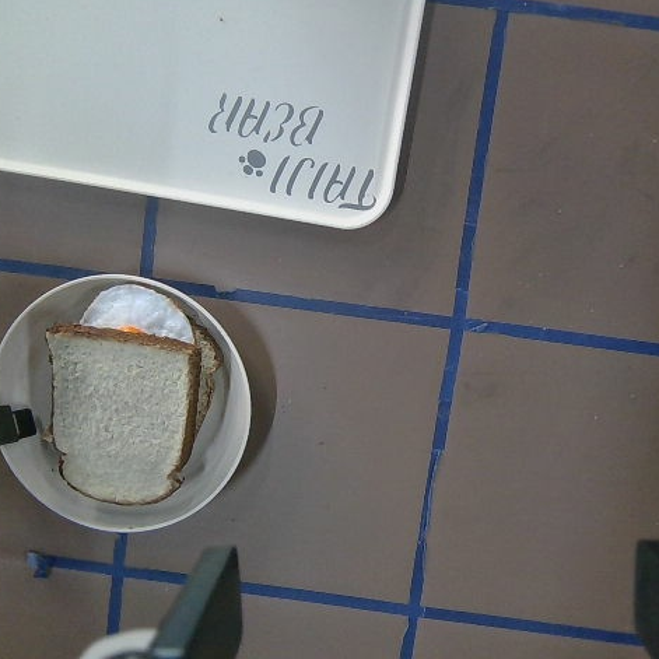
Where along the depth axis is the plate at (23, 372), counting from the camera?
19.8 inches
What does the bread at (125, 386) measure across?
4.2 inches
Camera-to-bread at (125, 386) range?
18.4 inches
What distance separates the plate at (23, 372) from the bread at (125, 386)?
4.0 inches
